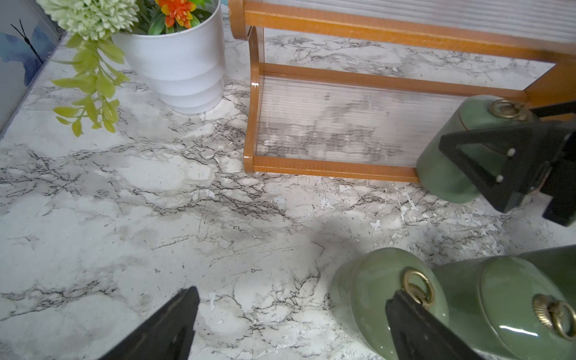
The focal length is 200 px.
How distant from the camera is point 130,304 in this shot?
0.199 m

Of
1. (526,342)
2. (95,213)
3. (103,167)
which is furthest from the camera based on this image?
(103,167)

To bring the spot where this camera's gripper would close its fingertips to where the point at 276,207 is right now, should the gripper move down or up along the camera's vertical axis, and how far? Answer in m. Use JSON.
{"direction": "up", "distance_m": 0.022}

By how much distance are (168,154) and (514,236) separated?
47.8 cm

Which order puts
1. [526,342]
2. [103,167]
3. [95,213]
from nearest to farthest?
[526,342] → [95,213] → [103,167]

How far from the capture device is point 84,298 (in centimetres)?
19.7

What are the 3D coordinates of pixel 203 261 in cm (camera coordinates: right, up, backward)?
(-9.6, -8.1, -22.1)

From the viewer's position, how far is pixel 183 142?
280 mm

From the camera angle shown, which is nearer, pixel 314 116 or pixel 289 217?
pixel 289 217

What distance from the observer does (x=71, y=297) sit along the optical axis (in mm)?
197

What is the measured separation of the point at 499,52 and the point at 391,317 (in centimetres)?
21.1

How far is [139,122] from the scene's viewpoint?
28.6cm

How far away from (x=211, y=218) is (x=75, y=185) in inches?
6.61

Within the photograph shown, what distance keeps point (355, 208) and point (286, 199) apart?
0.091m

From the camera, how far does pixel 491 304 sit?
0.530 feet

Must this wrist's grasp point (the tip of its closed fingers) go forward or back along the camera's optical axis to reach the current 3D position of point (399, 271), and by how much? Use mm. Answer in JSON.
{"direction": "forward", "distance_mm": 59}

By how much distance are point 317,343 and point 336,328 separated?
2.3cm

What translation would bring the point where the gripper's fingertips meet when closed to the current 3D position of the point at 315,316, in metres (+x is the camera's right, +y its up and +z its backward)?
(0.026, -0.080, -0.115)

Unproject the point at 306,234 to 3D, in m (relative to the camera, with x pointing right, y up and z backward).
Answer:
(0.019, -0.058, -0.245)

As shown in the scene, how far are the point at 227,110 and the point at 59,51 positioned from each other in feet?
0.911

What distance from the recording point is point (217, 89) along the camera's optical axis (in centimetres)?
28.6

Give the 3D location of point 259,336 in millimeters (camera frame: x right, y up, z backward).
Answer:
(-30, -141, -199)

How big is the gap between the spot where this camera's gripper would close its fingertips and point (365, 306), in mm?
83

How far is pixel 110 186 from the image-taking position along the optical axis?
245mm

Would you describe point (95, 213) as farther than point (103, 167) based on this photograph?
No

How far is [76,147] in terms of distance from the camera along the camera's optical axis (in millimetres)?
262
